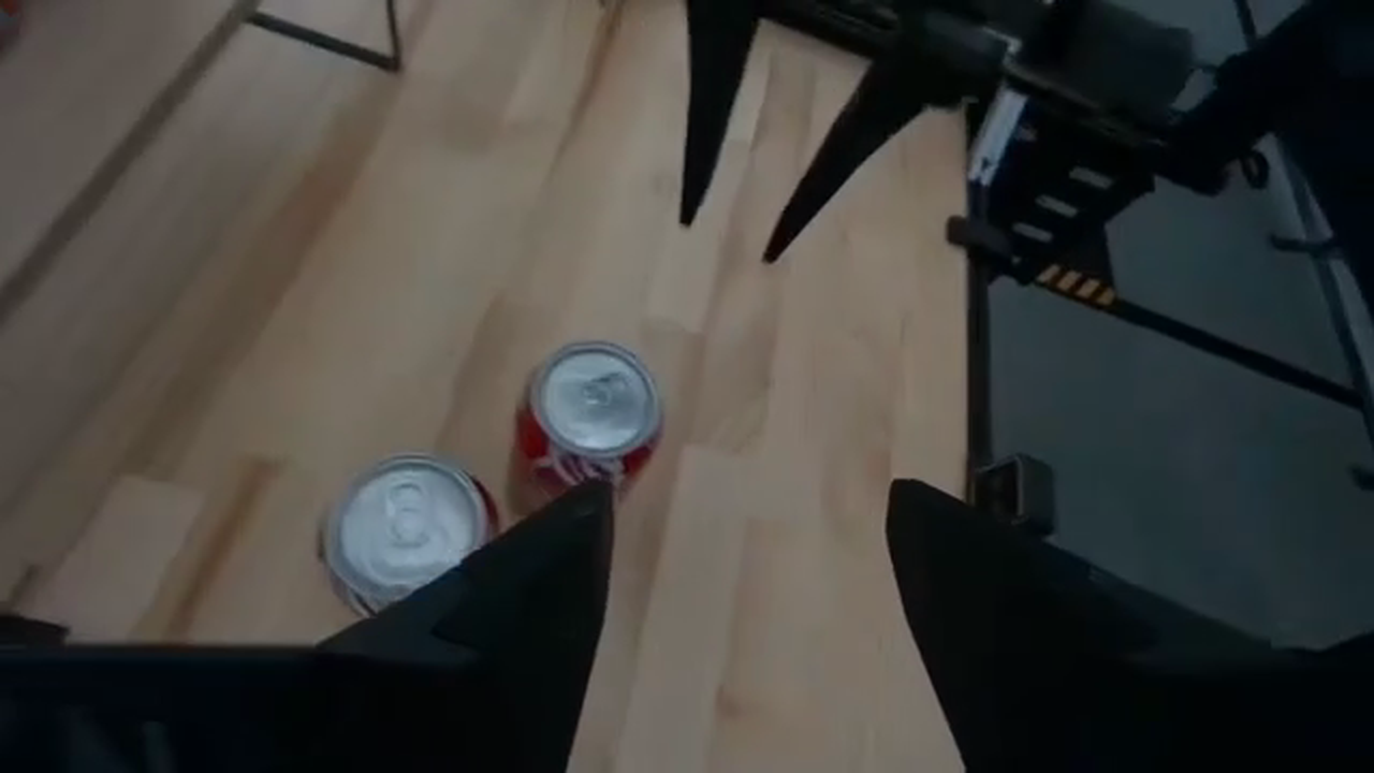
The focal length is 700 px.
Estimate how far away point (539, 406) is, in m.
0.282
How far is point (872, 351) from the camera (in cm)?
50.0
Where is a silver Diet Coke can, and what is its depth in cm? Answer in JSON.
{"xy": [413, 518], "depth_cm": 25.0}
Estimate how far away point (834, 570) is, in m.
0.420
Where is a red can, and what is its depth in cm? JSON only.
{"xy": [589, 419], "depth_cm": 28.6}
